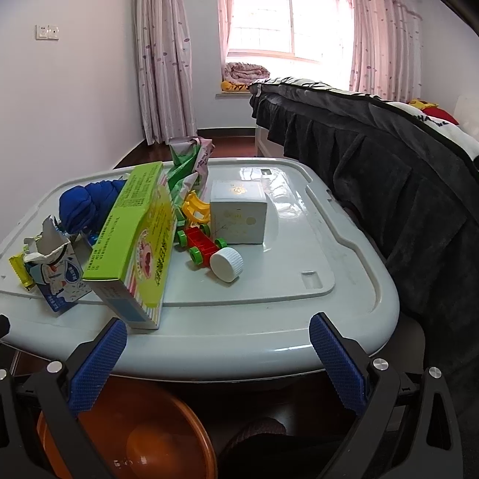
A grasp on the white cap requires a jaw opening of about 3 centimeters.
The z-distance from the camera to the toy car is 26 centimeters.
